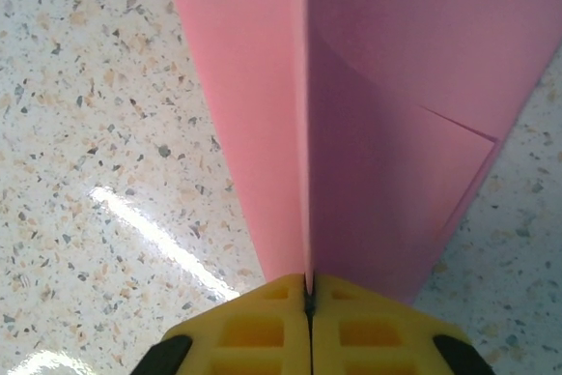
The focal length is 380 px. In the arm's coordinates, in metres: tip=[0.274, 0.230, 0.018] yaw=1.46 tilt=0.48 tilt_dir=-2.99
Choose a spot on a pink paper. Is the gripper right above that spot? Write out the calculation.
Pink paper: pixel (401, 45)
Spot straight below the gripper: (315, 282)
Offset right in the image ≈ 0.023 m
Offset up in the image ≈ 0.063 m
Image right, in the arm's axes = (cos(yaw), sin(yaw)) = (cos(1.46), sin(1.46)) = (0.111, 0.994)
Image up, in the arm's axes = (-sin(yaw), cos(yaw)) = (-0.994, 0.111)
Move = offset right × image right + offset up × image up = 0.023 × (0.111, 0.994) + 0.063 × (-0.994, 0.111) = (-0.060, 0.030) m
New position = tip + move = (0.274, 0.230) + (-0.060, 0.030) = (0.214, 0.260) m
Length of the move = √((-0.060)² + 0.030²) = 0.067 m
Lined up (within 0.02 m)? 0.067 ≥ 0.02, so no
